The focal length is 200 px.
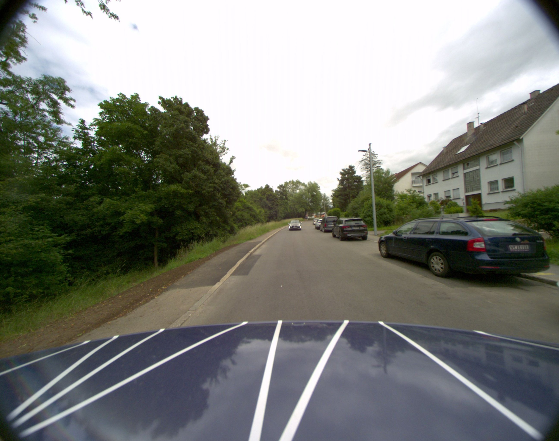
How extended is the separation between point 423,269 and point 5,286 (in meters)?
13.9

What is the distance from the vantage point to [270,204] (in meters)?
48.2

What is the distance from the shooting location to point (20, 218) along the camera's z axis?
8835 millimetres

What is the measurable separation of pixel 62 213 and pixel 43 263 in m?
5.37

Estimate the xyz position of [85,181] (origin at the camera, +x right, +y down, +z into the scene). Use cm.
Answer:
(-1423, -302, 1433)

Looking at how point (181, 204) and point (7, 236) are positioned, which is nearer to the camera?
point (7, 236)

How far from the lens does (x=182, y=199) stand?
1333 cm

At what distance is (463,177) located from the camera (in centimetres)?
2428

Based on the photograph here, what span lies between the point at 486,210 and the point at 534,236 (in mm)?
18618

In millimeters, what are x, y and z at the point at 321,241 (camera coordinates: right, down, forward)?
(3810, 1746, 18189)

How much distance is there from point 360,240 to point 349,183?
5089 cm

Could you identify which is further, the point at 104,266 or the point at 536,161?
the point at 536,161

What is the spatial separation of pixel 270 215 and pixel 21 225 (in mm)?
39609

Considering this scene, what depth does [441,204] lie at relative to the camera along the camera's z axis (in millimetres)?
28140

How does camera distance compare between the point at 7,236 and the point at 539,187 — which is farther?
the point at 539,187

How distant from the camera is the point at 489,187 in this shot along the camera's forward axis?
827 inches

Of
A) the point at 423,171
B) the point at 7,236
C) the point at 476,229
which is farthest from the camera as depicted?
the point at 423,171

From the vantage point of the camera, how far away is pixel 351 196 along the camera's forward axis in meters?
58.7

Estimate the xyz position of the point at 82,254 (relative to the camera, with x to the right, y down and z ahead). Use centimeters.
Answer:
(-1209, 193, 1199)

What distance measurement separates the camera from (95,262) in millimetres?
12992

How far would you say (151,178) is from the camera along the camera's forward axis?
15.7 meters

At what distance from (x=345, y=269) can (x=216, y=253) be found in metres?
7.39

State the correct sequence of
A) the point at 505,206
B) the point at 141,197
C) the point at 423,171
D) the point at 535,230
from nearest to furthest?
the point at 535,230, the point at 141,197, the point at 505,206, the point at 423,171
